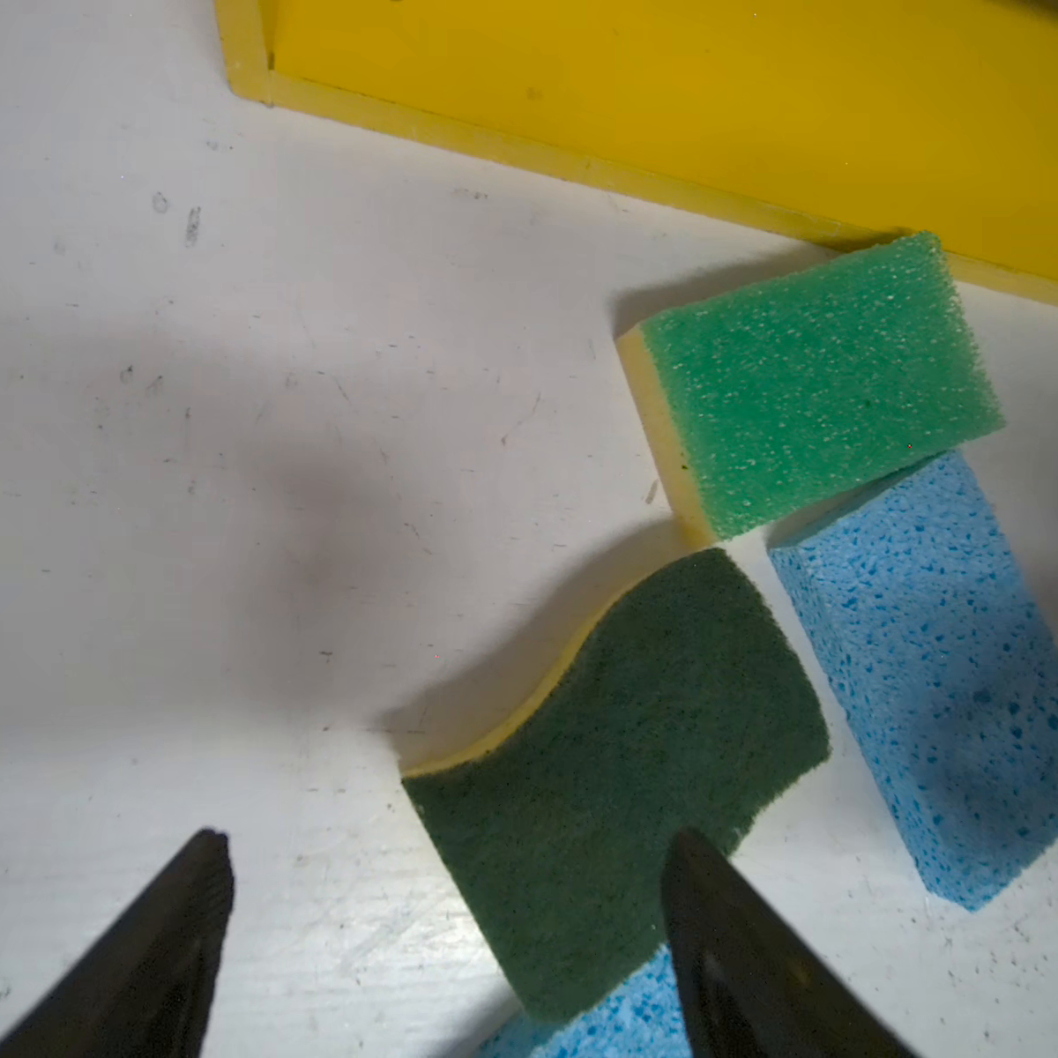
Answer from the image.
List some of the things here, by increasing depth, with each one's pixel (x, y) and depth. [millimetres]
dark green sponge: [687, 704]; 162 mm
light green sponge: [762, 403]; 180 mm

